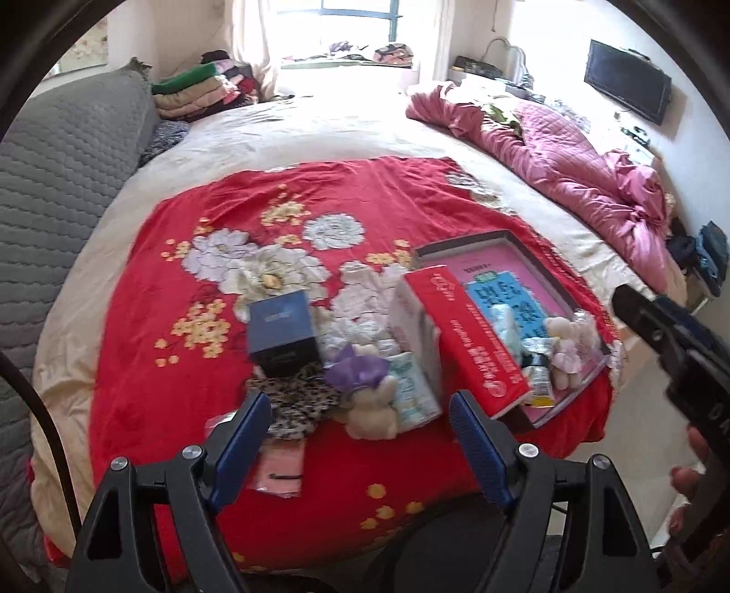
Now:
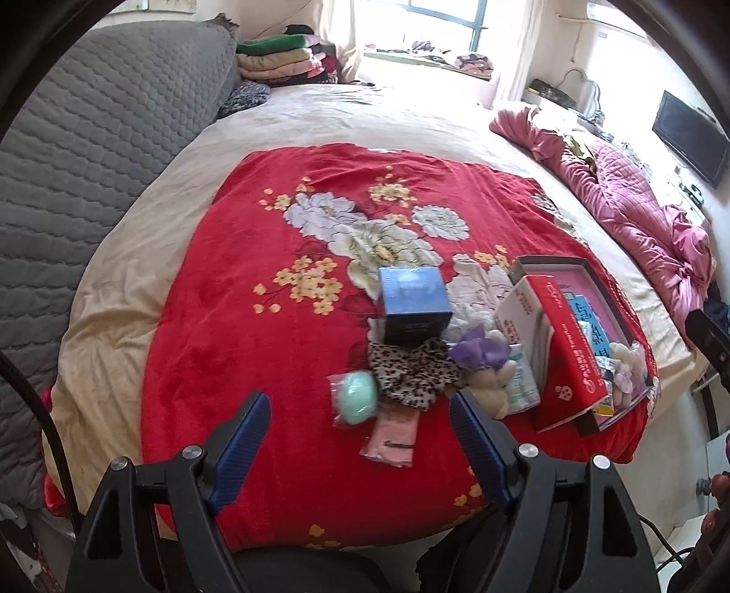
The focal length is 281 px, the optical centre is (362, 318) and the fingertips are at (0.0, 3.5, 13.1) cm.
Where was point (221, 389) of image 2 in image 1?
[139, 442]
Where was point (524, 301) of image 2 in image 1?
[404, 303]
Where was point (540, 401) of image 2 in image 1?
[441, 412]
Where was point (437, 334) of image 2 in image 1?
[315, 357]
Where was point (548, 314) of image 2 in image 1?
[431, 313]
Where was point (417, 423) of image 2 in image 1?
[303, 453]
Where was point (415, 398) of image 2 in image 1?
[289, 430]
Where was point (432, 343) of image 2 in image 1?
[311, 369]
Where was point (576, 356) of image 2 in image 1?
[472, 356]
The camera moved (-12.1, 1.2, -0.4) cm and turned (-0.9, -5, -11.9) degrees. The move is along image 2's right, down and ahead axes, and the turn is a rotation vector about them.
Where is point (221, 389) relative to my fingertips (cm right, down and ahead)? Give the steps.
Match in image 1: (139, 442)
Lens distortion: too large to triangulate
Depth by eye ≈ 26.7 cm
Right of the camera ≈ -15.1 cm
Down from the camera ≈ 7.5 cm
Offset = (right, down, depth) - fingertips = (-15.1, 7.5, 26.7) - (0.0, 3.5, 13.1) = (-15.1, 4.0, 13.6) cm
If I closed now, would that point be between the fingertips? no
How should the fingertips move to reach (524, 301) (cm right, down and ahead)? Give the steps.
Match in image 1: (404, 303)
Lens distortion: too large to triangulate
Depth by eye ≈ 29.7 cm
Right of the camera ≈ 19.5 cm
Down from the camera ≈ -2.1 cm
Offset = (right, down, depth) - fingertips = (19.5, -2.1, 29.7) - (0.0, 3.5, 13.1) = (19.5, -5.6, 16.6) cm
If I closed now, would that point be between the fingertips? no
